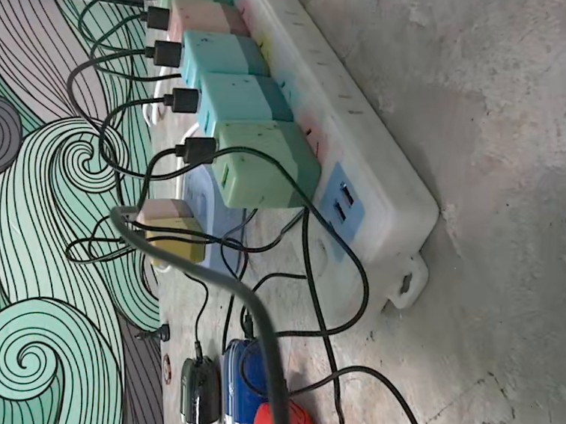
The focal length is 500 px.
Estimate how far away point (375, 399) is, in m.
0.264
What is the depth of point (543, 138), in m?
0.177
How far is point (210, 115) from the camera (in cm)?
26.3
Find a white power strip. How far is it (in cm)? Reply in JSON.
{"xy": [371, 196], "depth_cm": 21.9}
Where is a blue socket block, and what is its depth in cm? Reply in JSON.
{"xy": [216, 52], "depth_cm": 29.4}
